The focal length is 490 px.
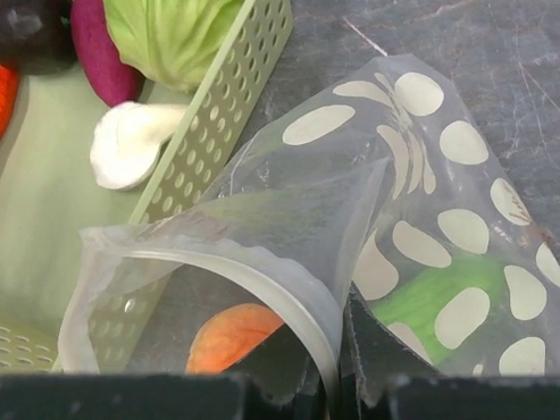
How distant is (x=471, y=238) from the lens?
0.291 m

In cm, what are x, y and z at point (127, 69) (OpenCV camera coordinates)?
(-10.0, -9.4, 34.7)

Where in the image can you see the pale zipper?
(234, 265)

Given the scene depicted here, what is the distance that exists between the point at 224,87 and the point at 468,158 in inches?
6.26

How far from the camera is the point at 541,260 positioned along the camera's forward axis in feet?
0.929

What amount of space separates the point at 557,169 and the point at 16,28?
35.7cm

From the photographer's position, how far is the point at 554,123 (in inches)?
12.14

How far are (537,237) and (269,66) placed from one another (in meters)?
0.209

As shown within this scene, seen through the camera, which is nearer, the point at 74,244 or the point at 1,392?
the point at 1,392

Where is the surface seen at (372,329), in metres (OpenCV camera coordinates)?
(0.019, 0.025, 0.098)

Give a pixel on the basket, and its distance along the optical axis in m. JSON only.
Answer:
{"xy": [211, 141], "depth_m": 0.300}

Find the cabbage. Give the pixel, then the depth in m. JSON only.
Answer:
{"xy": [178, 3], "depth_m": 0.278}

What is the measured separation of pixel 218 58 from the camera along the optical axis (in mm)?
269

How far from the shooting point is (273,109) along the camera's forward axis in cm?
34.8

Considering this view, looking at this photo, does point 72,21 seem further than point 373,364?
Yes

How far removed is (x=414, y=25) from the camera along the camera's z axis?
34.8 cm

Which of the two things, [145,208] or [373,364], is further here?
[145,208]

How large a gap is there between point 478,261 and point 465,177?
56 millimetres

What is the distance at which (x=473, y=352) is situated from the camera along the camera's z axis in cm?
26.5

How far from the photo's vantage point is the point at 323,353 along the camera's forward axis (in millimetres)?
87
